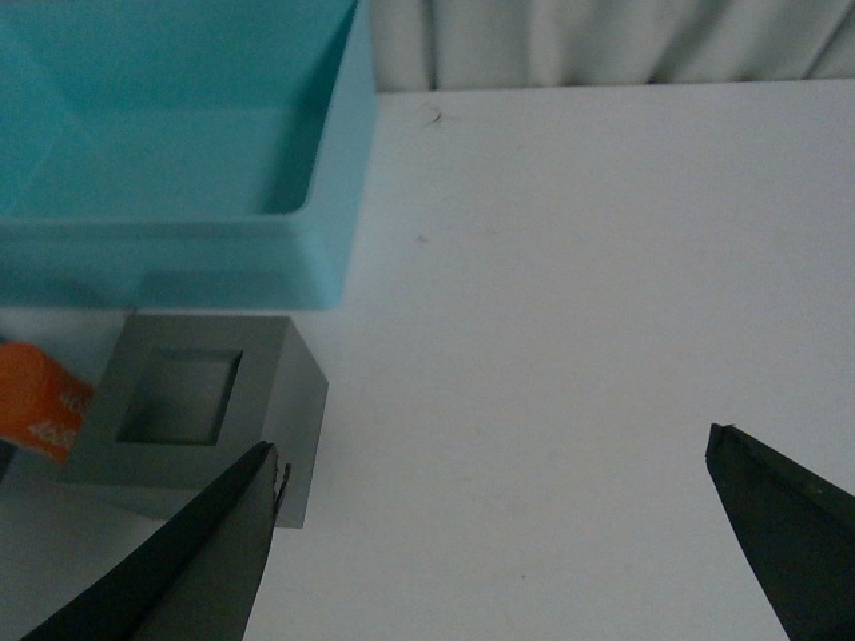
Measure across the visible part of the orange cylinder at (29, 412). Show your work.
True size ≈ 4.8 cm
Endpoints: (17, 443), (51, 358)
Size in the image = √((51 - 17)² + (443 - 358)²) = 92 px
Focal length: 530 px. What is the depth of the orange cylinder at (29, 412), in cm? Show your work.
Depth = focal length · true size / size in the image = 530 · 4.8 / 92 = 27.7 cm
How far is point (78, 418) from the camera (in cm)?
29.3
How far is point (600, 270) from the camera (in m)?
0.37
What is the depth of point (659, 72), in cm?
46.7
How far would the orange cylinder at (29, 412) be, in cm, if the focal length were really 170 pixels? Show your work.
Depth = focal length · true size / size in the image = 170 · 4.8 / 92 = 8.9 cm
